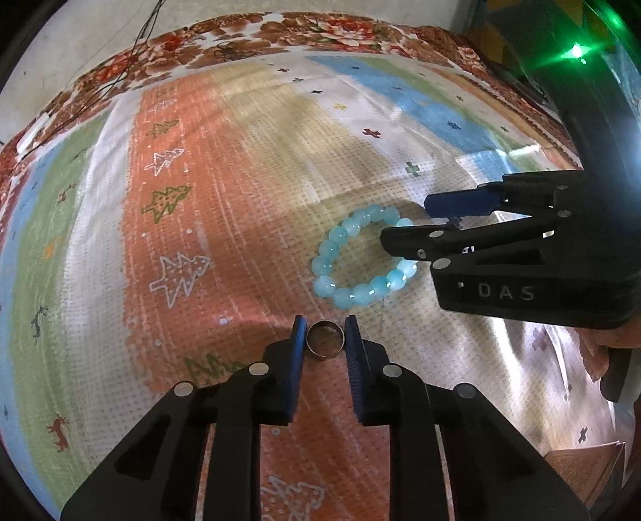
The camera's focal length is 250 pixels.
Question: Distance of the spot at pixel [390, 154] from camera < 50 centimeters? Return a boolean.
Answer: true

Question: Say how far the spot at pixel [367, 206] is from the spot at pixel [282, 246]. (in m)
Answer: 0.064 meters

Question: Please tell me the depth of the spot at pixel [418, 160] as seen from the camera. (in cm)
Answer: 19.7 centimeters

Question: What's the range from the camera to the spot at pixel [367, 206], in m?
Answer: 0.162 meters

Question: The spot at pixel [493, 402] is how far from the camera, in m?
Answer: 0.104 meters

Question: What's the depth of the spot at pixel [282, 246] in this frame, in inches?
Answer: 5.6 inches

